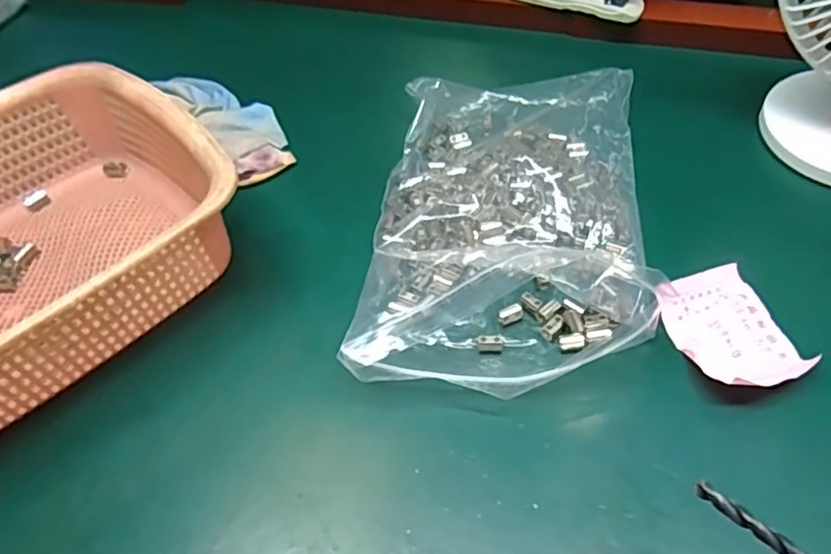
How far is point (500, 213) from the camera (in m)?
0.412
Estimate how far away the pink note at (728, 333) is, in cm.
37.2
